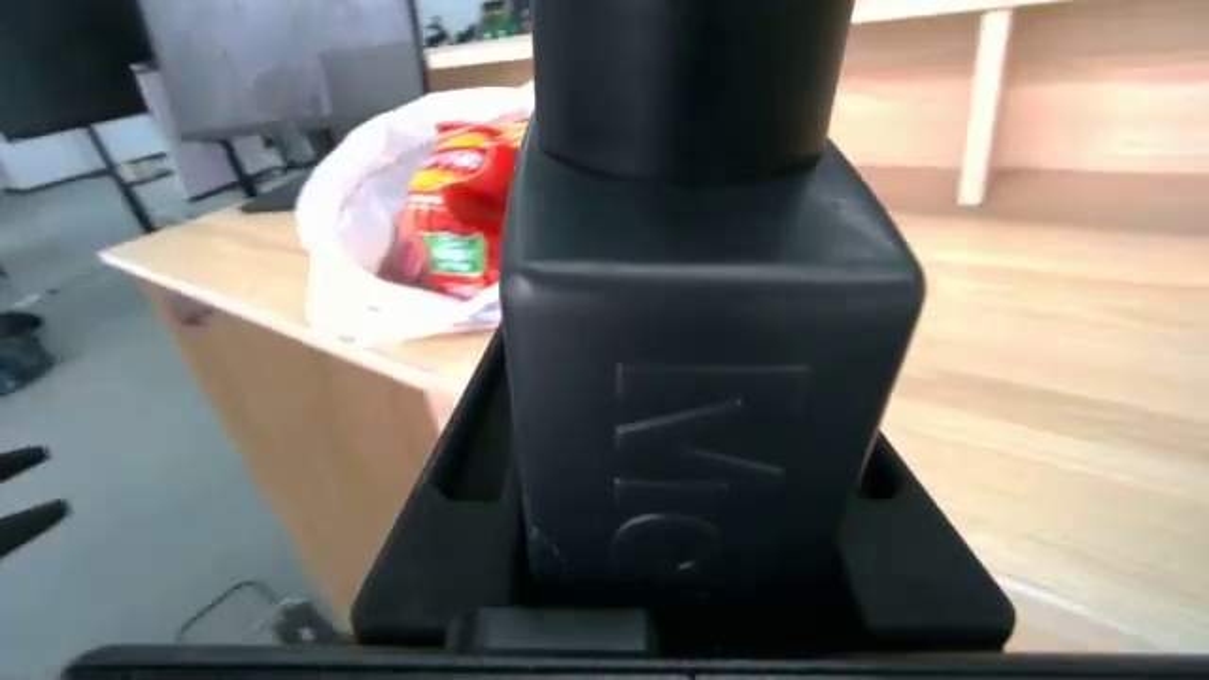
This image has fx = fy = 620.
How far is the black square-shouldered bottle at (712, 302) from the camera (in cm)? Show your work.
True size ≈ 3.5 cm
Opposite edges: (503, 302), (920, 302)
Apparent size = 920 - 503 = 417 px
Depth = focal length * true size / apparent size = 620 * 3.5 / 417 = 5.2 cm
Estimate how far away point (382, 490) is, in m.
1.33
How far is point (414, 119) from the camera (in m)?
0.61
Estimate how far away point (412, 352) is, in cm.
47.7
